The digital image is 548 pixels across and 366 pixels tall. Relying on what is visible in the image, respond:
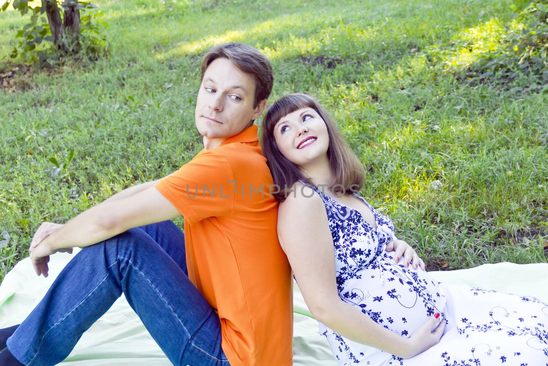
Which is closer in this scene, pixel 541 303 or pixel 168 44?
pixel 541 303

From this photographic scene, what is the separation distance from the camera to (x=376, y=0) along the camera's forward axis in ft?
29.2

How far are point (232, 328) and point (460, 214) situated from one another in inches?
76.9

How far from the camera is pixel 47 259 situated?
2.12 meters

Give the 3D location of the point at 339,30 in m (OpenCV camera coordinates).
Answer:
(0.87, -2.02, 6.83)

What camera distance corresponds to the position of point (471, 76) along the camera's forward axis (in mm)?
4982

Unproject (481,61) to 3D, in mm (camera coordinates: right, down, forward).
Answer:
(2044, -1198, 5066)

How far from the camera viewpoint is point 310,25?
744cm

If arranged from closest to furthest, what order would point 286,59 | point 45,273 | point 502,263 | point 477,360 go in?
point 477,360, point 45,273, point 502,263, point 286,59

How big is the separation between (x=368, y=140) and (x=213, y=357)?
2.66m

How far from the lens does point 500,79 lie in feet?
15.7

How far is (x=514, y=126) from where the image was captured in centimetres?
406

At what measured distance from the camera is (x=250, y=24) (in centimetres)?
823

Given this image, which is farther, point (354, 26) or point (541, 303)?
point (354, 26)

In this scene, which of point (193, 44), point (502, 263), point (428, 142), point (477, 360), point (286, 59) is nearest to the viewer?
point (477, 360)

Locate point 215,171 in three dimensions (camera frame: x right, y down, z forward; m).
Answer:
(-0.20, -0.04, 1.71)

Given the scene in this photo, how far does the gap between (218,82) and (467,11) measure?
587 centimetres

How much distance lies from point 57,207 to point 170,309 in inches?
83.1

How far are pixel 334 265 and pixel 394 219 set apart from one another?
1.66 m

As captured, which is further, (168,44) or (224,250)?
(168,44)

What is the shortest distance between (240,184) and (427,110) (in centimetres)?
307

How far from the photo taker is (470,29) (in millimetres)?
5918

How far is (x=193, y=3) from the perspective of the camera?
10382 mm
